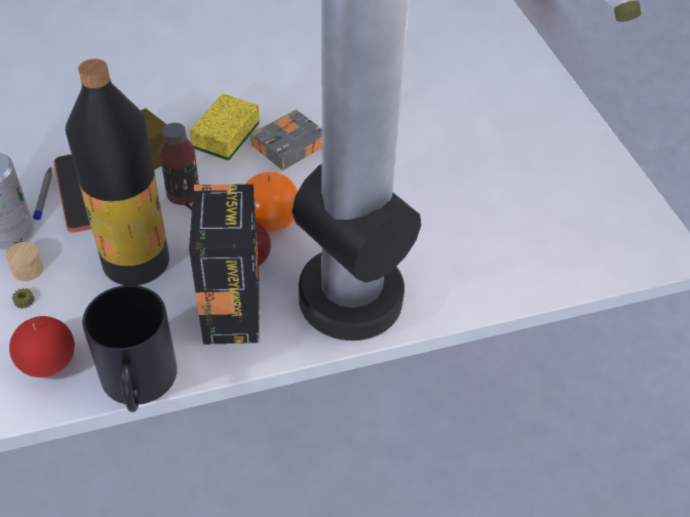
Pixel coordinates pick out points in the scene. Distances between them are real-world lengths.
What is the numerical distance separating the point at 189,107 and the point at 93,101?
0.441m

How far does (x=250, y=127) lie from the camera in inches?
51.19

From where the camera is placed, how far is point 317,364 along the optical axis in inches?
41.00

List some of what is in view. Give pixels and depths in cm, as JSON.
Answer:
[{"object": "bottle", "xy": [117, 179], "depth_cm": 96.8}, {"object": "box", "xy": [288, 140], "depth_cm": 126.9}]

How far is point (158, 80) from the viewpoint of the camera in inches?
54.70

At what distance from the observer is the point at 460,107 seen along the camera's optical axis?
4.510 feet

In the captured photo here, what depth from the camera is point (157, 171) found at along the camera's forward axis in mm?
1250

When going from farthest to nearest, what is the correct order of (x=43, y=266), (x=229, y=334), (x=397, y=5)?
1. (x=43, y=266)
2. (x=229, y=334)
3. (x=397, y=5)

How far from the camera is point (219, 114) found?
1.284 metres

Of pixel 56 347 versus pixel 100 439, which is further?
pixel 100 439

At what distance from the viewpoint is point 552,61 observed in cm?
146.6

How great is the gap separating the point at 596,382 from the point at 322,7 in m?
1.485

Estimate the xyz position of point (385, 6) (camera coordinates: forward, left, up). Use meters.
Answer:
(0.735, -0.035, 0.216)

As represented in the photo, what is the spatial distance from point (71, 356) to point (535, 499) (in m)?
1.162

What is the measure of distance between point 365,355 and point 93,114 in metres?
0.424

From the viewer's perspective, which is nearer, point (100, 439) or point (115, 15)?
point (115, 15)

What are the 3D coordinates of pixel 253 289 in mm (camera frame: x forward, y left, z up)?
(978, 105, -36)

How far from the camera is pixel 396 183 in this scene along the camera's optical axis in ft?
4.113
